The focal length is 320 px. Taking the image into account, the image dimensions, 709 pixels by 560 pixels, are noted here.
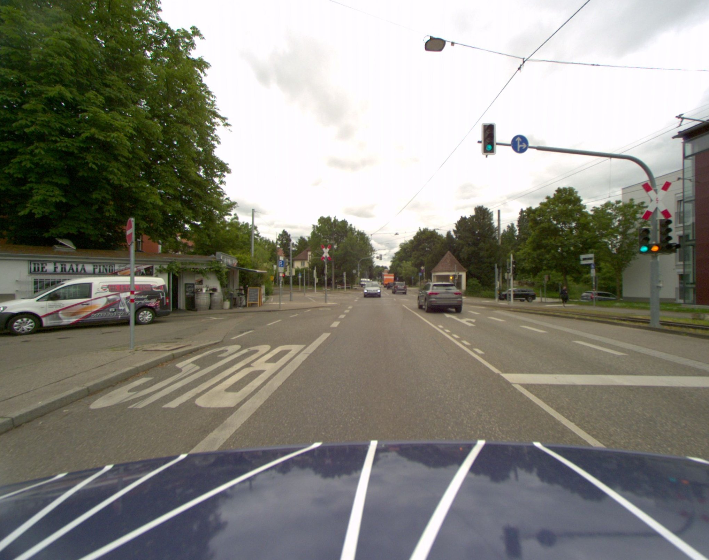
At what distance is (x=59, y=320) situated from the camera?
10.6m

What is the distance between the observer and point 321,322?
13.7 metres

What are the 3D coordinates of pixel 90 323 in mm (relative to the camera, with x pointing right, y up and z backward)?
(-8725, -1449, -11168)

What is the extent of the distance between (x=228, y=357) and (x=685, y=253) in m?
26.5

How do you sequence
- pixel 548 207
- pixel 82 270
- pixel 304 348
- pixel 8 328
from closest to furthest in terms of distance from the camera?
pixel 304 348 → pixel 8 328 → pixel 82 270 → pixel 548 207

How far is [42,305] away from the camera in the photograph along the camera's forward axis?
34.2 ft

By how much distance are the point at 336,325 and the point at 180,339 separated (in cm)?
528

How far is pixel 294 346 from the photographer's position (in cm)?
863

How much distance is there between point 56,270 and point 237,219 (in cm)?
5520

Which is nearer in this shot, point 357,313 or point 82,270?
point 82,270

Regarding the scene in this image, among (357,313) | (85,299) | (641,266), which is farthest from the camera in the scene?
(641,266)

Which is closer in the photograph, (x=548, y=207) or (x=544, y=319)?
(x=544, y=319)

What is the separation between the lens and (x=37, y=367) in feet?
22.6

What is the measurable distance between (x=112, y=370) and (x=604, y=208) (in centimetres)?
3253

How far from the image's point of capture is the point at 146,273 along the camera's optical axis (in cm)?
1495

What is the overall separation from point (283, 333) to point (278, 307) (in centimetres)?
1080

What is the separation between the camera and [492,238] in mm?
42144

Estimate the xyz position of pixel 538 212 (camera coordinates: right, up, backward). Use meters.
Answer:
(16.45, 5.96, -27.11)

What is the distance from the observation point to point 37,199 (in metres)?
14.4

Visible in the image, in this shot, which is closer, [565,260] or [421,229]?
[565,260]

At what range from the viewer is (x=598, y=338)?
883cm

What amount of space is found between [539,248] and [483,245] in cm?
1281

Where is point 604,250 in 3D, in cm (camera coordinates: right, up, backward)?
(2248, 261, -2699)
